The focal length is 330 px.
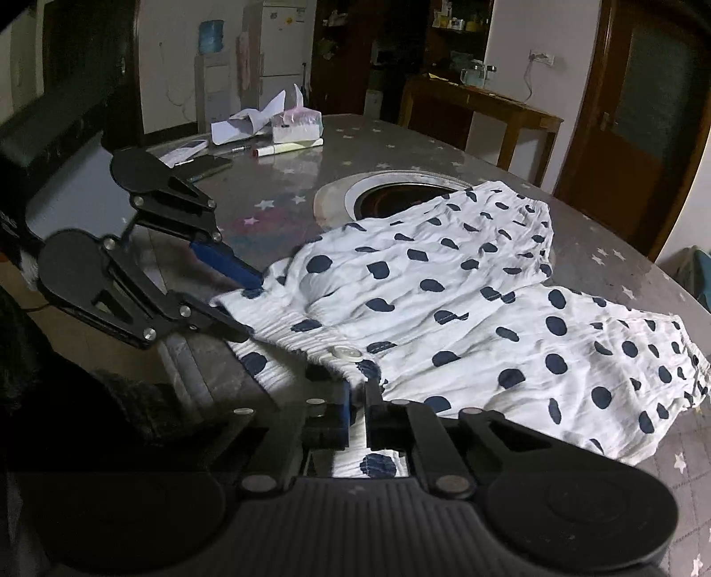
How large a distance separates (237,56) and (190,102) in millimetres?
718

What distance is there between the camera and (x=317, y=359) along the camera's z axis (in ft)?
0.68

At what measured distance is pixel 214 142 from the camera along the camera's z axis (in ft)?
1.78

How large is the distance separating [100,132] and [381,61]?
14.349 ft

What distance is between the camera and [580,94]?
142.1cm

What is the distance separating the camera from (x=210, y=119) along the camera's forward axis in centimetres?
288.3

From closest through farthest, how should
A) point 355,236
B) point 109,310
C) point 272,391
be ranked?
1. point 109,310
2. point 272,391
3. point 355,236

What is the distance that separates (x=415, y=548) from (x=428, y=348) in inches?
7.89

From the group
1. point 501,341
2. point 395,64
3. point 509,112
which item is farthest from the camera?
point 395,64

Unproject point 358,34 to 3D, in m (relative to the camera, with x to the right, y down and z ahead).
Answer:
(0.032, -2.964, 2.684)

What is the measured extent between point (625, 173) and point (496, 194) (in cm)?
206.7

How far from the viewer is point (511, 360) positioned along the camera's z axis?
236 mm

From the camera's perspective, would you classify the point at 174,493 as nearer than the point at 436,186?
Yes

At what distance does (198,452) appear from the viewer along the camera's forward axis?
61mm

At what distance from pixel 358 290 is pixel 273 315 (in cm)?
7.4

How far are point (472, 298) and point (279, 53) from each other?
3.54 metres

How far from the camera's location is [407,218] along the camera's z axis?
1.302 ft

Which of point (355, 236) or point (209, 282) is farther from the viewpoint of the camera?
point (355, 236)

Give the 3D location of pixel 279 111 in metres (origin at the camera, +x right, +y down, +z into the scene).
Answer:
(-0.171, -0.444, 0.639)

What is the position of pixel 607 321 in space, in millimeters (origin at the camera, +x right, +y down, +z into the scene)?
(273, 15, 283)

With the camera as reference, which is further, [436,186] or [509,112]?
[509,112]

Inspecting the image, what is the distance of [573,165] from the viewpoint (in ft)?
5.62

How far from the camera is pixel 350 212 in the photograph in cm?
40.4
